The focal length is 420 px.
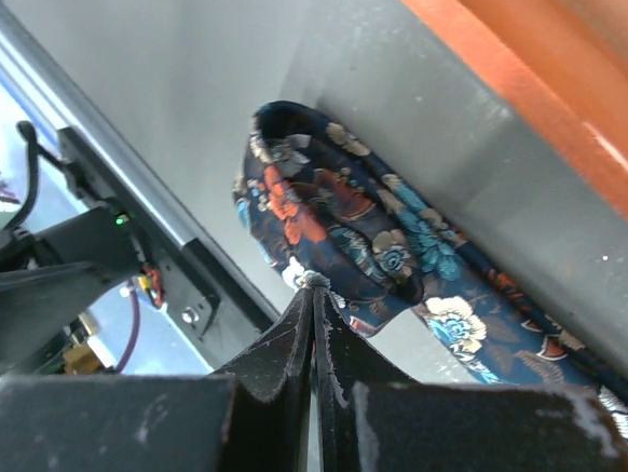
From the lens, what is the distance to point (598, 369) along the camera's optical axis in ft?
0.44

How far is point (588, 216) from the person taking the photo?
0.12 metres

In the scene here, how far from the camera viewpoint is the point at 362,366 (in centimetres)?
8.0

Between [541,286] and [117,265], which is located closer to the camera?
[541,286]

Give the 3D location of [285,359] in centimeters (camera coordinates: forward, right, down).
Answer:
(8.5, -0.6, 2.5)

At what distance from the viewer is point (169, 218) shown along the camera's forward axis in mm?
322

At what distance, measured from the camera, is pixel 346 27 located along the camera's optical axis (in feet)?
0.47

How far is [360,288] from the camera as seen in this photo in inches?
5.39

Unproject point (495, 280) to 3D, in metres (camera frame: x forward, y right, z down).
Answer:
(0.145, 0.063, 0.015)

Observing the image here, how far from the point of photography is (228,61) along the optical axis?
0.19 metres

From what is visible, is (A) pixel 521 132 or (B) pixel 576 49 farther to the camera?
(A) pixel 521 132

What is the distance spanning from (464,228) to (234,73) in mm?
122

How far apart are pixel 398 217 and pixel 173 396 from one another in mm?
130

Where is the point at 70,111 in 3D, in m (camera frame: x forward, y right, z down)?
(0.339, -0.194, -0.099)

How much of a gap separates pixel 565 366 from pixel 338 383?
0.338 ft

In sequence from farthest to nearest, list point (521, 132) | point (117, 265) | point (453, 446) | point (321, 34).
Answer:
point (117, 265)
point (321, 34)
point (521, 132)
point (453, 446)

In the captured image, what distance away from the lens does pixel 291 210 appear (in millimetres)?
143

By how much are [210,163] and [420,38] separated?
14.5cm

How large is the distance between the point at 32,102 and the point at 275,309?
0.30 metres

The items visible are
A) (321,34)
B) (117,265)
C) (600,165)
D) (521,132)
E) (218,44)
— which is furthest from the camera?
(117,265)

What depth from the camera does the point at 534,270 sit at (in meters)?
0.14

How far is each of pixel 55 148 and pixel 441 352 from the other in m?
0.39
